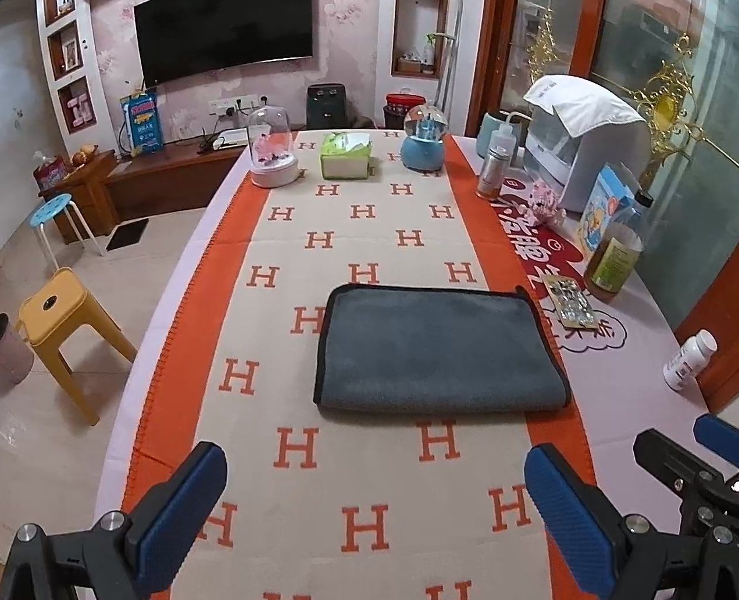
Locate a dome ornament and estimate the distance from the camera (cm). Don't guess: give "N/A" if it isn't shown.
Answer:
(272, 149), 68.8 centimeters
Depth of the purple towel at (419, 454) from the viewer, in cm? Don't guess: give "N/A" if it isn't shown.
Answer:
N/A
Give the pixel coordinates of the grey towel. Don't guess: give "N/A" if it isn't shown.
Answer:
(435, 351)
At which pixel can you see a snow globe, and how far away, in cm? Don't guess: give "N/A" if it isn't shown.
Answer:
(424, 137), 74.0 centimeters
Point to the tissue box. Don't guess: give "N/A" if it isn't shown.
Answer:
(345, 155)
